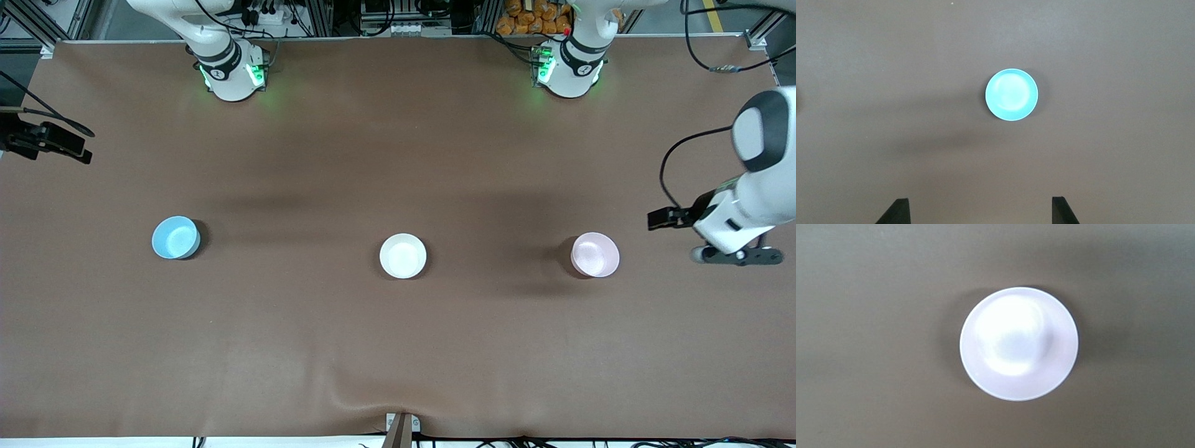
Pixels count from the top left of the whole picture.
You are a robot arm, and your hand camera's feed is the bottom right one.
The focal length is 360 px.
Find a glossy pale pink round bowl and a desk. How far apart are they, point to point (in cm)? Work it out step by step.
Glossy pale pink round bowl: pixel (1018, 345), depth: about 39.4 cm
Desk: pixel (812, 261), depth: about 38.4 cm
Offset in the image plane: about 24.1 cm
Depth offset = 39.4 - 38.4 = 1.0 cm
Total distance = sqrt(offset in the image plane^2 + depth offset^2) = sqrt(24.1^2 + 1.0^2) = 24.1 cm
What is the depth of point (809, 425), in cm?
43.6
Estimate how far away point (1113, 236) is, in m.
0.367
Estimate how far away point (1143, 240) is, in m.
0.367
